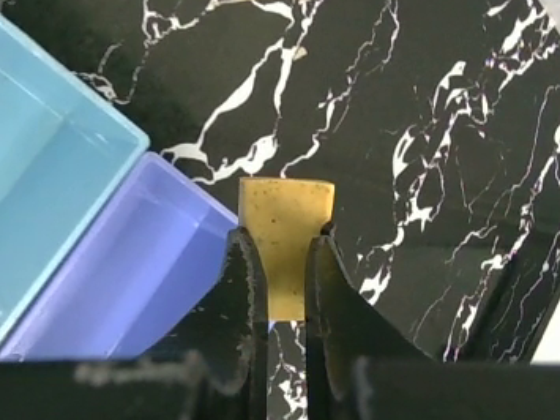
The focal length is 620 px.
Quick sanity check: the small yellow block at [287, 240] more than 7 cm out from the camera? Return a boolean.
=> true
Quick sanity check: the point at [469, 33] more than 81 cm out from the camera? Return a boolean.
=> false
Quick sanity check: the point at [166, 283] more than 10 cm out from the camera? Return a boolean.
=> true
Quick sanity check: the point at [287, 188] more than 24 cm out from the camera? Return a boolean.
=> false
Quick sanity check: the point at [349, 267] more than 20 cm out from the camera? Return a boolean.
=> true
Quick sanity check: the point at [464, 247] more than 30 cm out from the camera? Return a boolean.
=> true
